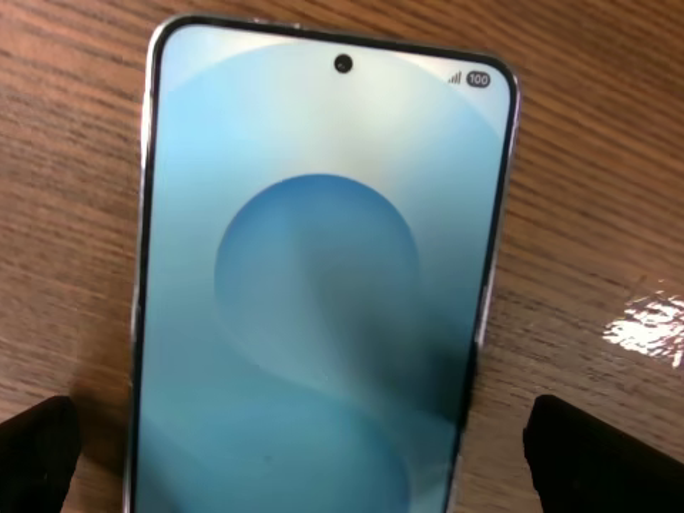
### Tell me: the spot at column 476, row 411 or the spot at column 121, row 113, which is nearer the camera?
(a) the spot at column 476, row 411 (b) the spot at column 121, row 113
b

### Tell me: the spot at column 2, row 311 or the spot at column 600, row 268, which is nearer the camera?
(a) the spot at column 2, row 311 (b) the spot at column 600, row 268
a

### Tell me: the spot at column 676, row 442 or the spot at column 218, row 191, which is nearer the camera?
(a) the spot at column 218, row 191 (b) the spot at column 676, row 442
a

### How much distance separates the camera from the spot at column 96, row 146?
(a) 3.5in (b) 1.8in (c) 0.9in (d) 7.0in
a

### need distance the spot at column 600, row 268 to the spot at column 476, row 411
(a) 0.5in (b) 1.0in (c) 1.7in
c

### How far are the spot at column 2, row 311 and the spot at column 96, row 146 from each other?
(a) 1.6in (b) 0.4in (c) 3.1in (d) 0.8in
a

